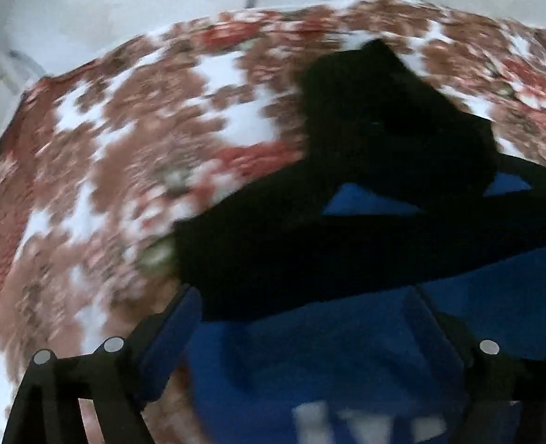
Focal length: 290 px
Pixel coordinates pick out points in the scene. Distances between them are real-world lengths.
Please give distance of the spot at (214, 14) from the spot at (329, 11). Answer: Best guess: 263 millimeters.
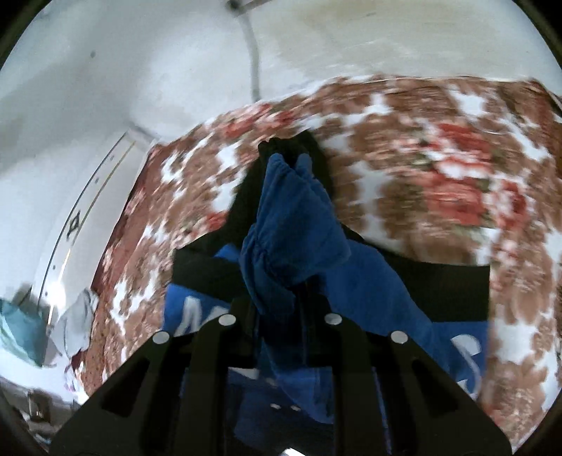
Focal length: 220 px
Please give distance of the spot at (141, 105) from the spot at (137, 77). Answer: Best guess: 173 millimeters.
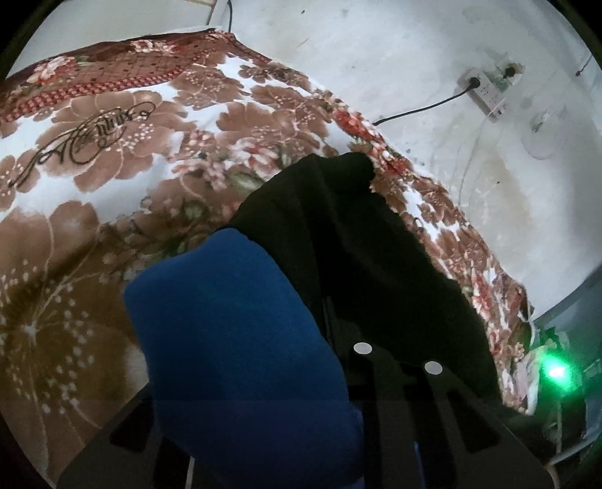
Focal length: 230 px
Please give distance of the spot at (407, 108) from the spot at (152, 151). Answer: Best guess: 701 millimeters.
